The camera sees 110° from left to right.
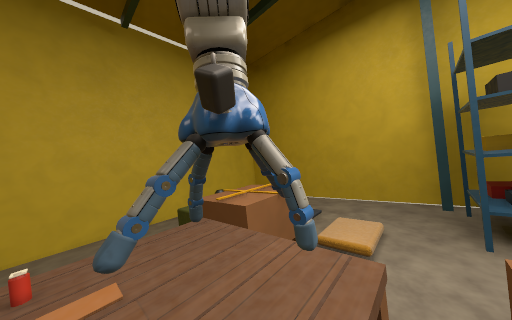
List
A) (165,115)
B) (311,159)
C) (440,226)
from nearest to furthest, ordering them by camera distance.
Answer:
(440,226)
(165,115)
(311,159)

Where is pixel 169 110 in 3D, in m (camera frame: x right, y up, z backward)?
(-2.054, 1.175, -4.314)

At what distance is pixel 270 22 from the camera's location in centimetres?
415.0

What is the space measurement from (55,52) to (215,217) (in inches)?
154.69

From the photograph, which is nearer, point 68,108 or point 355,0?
point 68,108

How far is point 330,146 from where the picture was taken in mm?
4316

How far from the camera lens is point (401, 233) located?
227.5 cm

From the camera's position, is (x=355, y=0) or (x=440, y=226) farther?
(x=355, y=0)

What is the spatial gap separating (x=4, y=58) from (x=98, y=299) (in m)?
4.254

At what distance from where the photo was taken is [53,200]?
2.875 meters

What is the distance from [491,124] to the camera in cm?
269.5

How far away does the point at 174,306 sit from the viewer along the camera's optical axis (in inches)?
19.77

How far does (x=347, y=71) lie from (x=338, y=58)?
1.263ft

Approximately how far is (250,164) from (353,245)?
4.454 meters

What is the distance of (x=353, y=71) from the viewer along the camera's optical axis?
12.694 feet

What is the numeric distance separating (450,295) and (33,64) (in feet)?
18.590

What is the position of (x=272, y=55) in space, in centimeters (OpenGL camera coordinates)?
(47.6, 301.2, -523.8)

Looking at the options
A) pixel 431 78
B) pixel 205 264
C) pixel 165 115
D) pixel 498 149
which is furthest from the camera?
pixel 165 115

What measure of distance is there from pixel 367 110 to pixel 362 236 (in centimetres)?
275.9

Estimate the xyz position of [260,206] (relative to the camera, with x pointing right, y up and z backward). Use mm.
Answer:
(42, -438, -1710)

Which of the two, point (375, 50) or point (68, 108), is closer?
point (68, 108)

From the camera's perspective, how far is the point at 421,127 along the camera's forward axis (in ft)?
10.546

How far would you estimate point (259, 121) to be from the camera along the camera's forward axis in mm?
171
